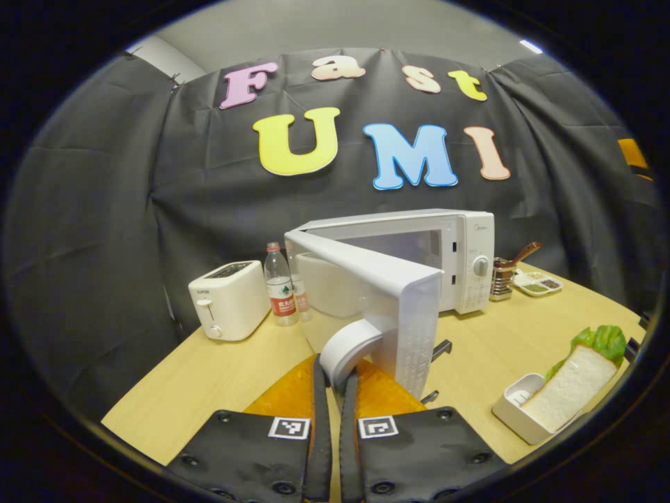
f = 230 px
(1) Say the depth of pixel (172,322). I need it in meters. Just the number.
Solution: 0.714
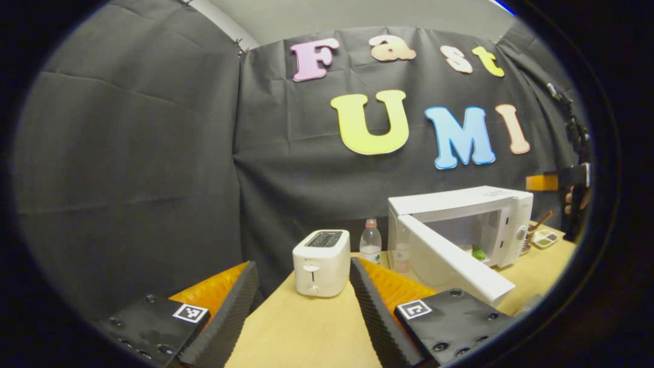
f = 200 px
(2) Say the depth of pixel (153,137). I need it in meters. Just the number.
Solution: 0.439
